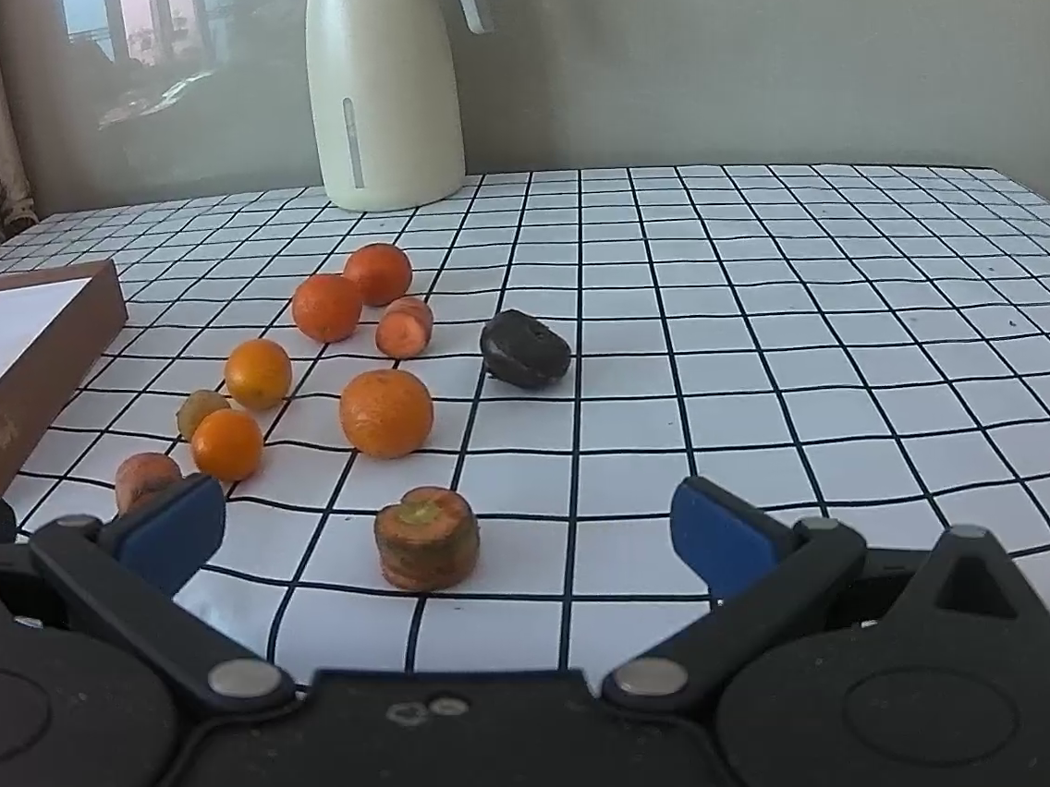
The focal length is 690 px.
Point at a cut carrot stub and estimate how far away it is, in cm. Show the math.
Pixel: (429, 538)
Edges: (378, 551), (478, 528)
Span in pixels = √((478 − 378)² + (551 − 528)²) = 103 px
Physical span ≈ 3.4 cm
Depth = focal length × physical span ÷ span in pixels = 690 × 3.4 ÷ 103 = 22.8 cm
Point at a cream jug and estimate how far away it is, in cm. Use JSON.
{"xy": [384, 63], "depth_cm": 55.3}
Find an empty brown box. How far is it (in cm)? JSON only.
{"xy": [6, 423], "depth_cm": 29.4}
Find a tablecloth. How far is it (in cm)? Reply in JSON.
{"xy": [838, 340], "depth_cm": 32.8}
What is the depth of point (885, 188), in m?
0.535
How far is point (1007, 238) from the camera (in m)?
0.411
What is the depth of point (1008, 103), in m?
0.557
